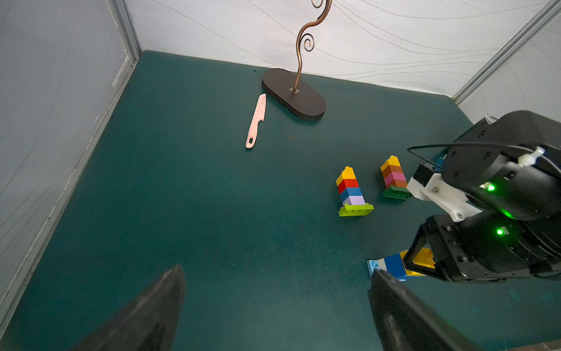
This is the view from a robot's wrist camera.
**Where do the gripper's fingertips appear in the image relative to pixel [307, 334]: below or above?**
Above

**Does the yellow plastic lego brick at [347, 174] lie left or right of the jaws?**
Right

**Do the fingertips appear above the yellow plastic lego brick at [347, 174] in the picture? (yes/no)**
No

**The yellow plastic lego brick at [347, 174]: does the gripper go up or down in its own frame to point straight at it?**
Down

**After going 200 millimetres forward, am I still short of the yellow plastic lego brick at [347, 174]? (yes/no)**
Yes

